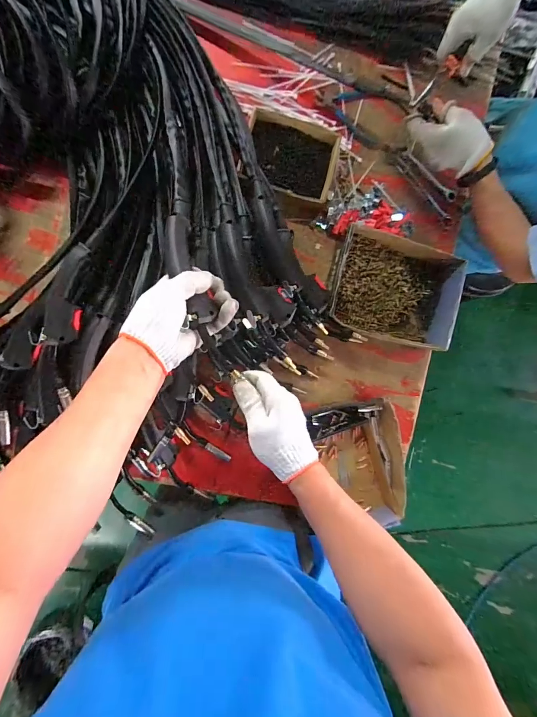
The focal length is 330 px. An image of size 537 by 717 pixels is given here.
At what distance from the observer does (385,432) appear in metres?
0.672

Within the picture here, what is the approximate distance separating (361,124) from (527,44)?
706 mm

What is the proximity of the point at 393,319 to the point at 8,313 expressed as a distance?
2.319 feet

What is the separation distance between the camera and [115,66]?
0.538 metres

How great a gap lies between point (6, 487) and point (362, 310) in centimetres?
60.2

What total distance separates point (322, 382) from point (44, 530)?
0.512 m

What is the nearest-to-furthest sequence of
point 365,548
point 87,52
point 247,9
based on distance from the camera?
point 365,548 → point 87,52 → point 247,9

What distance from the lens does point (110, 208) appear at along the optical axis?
550mm

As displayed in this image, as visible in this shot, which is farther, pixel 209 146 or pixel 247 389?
pixel 209 146

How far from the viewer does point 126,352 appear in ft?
1.152

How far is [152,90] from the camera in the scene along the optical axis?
1.928 ft

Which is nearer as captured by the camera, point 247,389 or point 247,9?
point 247,389

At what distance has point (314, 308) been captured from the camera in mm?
597

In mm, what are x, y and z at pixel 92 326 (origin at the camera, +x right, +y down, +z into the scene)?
(-279, -51, 526)

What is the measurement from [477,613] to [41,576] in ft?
7.145

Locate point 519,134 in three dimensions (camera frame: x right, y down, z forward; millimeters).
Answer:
(480, -427, 633)

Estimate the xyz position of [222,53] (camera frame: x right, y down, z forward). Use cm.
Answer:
(-8.6, -57.1, 62.3)

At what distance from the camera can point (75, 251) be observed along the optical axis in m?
0.518

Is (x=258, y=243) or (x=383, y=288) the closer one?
(x=258, y=243)

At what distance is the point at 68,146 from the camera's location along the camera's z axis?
555 mm

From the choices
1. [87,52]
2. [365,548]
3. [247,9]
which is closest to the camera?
[365,548]

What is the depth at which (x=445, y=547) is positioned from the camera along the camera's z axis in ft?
5.310

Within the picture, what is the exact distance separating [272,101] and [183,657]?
846 mm
